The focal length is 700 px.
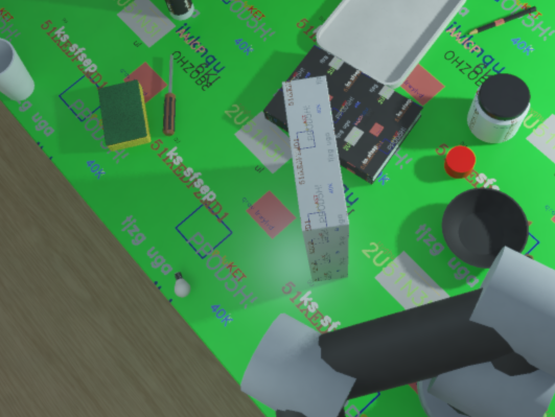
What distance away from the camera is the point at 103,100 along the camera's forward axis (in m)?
1.181

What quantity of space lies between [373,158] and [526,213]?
247 millimetres

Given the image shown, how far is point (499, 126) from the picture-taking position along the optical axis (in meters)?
1.062

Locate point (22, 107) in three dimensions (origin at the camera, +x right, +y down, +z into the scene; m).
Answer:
(-0.449, -0.178, 1.225)

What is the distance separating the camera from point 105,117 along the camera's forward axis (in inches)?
46.09

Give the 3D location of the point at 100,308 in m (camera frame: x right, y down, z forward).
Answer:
(-0.460, 0.261, 1.826)

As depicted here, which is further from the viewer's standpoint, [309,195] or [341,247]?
[341,247]

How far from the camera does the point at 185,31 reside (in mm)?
1243

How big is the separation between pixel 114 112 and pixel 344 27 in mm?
419

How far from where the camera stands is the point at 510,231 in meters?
1.067

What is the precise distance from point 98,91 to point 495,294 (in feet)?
2.453

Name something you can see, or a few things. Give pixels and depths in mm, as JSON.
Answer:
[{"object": "jar", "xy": [499, 108], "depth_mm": 1042}, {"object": "sponge", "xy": [123, 115], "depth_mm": 1169}, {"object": "book", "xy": [355, 113], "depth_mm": 1129}]

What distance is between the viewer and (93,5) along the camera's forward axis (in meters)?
1.279

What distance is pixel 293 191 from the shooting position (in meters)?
1.130

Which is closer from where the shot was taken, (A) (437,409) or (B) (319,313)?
(A) (437,409)

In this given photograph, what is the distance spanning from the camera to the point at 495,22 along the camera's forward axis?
118.3cm

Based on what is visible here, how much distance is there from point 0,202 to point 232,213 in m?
1.079
